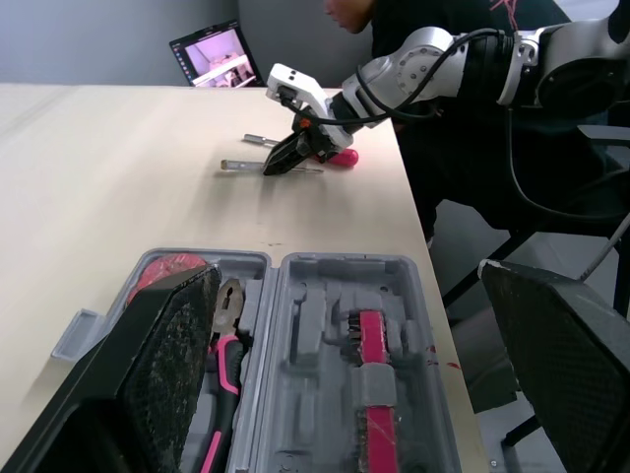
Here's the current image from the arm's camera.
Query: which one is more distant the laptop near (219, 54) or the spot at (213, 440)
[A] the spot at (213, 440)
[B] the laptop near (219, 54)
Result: B
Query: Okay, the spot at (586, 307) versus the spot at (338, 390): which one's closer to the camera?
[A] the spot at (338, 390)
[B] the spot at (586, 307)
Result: B
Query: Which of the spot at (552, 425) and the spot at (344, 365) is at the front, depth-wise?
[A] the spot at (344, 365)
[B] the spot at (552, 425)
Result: B
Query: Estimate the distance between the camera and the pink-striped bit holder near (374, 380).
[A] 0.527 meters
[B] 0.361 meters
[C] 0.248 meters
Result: C
